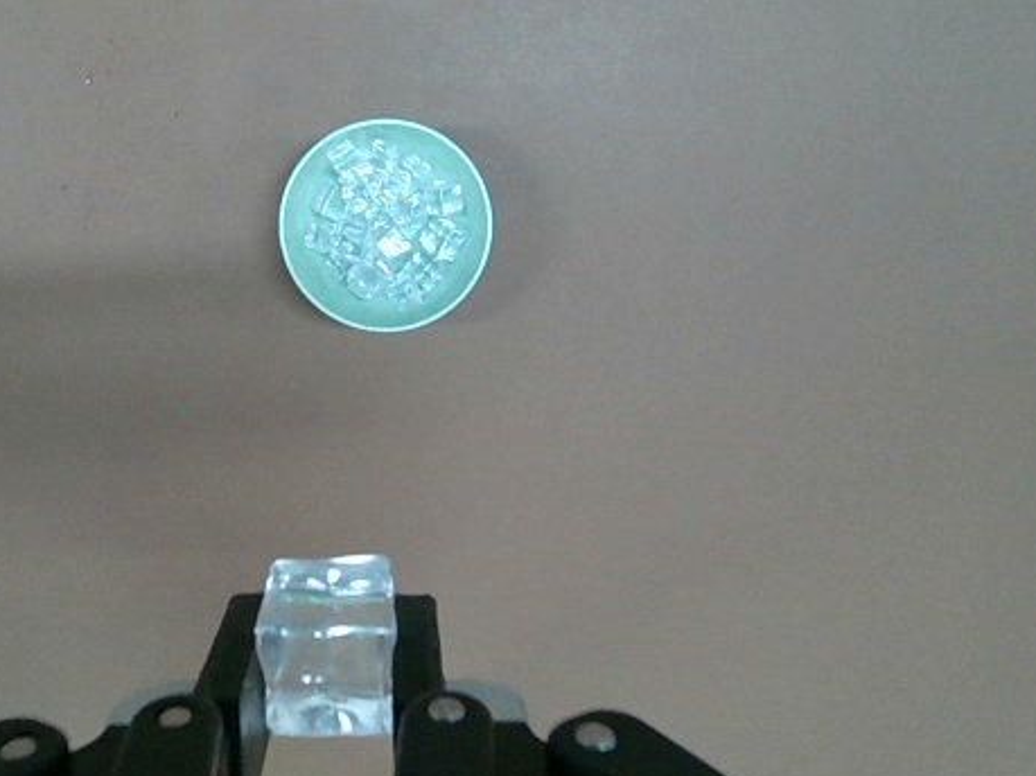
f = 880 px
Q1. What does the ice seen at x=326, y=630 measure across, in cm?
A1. 2.2 cm

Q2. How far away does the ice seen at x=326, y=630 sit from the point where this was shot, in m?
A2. 0.138 m

